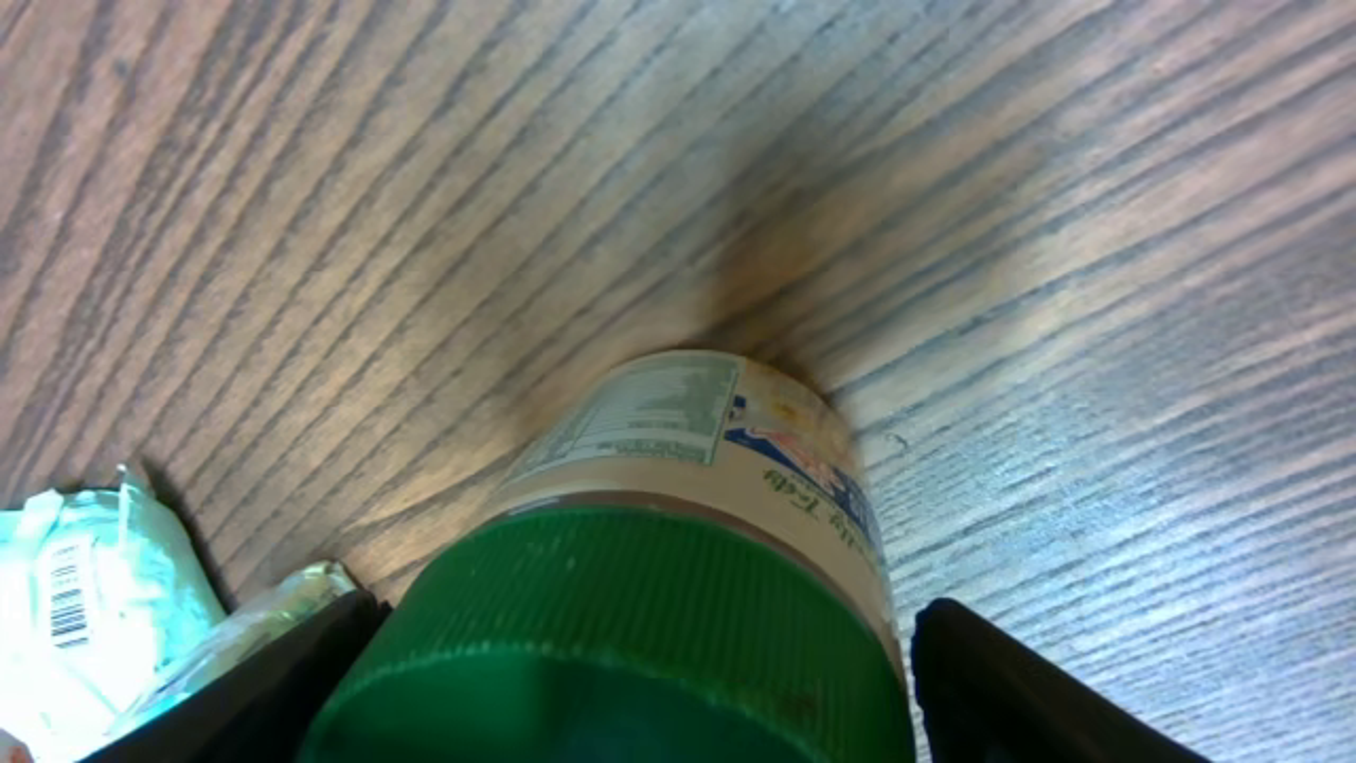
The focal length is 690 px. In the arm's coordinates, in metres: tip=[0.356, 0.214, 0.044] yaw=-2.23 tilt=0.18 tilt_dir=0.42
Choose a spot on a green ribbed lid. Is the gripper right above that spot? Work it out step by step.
Green ribbed lid: pixel (609, 634)
Going straight down, the gripper lands at: (712, 465)
Offset right in the image ≈ -0.001 m
Offset up in the image ≈ 0.023 m, ignoring height (the point only appears below the landing spot because of the viewpoint)
Image right, in the arm's axes = (cos(yaw), sin(yaw)) = (cos(-2.23), sin(-2.23)) = (-0.612, -0.790)
Image up, in the arm's axes = (-sin(yaw), cos(yaw)) = (0.790, -0.612)
Move = offset right × image right + offset up × image up = -0.001 × (-0.612, -0.790) + 0.023 × (0.790, -0.612) = (0.019, -0.013) m
Goal = tip + move = (0.356, 0.214) + (0.019, -0.013) = (0.375, 0.201) m
Distance to move = √(0.019² + (-0.013)²) = 0.023 m
Lined up (within 0.02 m)? 0.023 ≥ 0.02, so no
